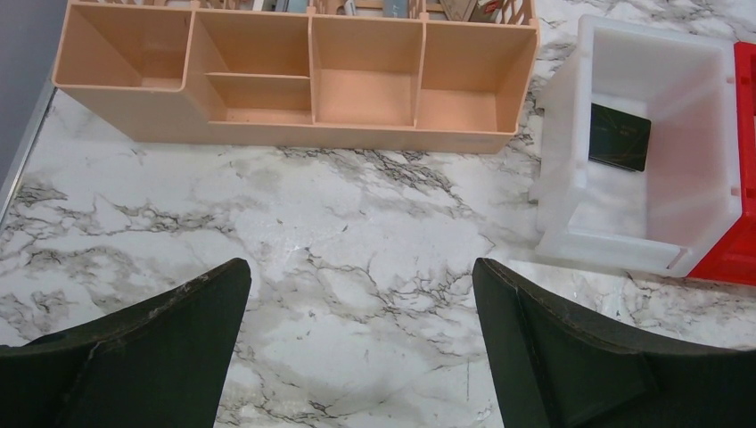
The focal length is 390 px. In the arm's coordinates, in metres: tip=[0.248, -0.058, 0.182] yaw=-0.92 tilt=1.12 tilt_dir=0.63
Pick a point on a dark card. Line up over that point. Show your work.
Dark card: at (620, 129)
Going straight down, the gripper lands at: (360, 294)
Gap right in the image ≈ 0.238 m
Gap up in the image ≈ 0.147 m
Image right, in the arm's axes = (cos(yaw), sin(yaw)) = (cos(-0.92), sin(-0.92)) = (0.606, -0.796)
Image up, in the arm's axes = (-sin(yaw), cos(yaw)) = (0.796, 0.606)
Move = gap right × image right + gap up × image up = 0.238 × (0.606, -0.796) + 0.147 × (0.796, 0.606) = (0.261, -0.100) m
Goal = tip + move = (0.248, -0.058) + (0.261, -0.100) = (0.509, -0.158) m
Length of the move = √(0.261² + (-0.100)²) = 0.280 m
Lined up before moving (within 0.02 m)? 0.280 ≥ 0.02, so no
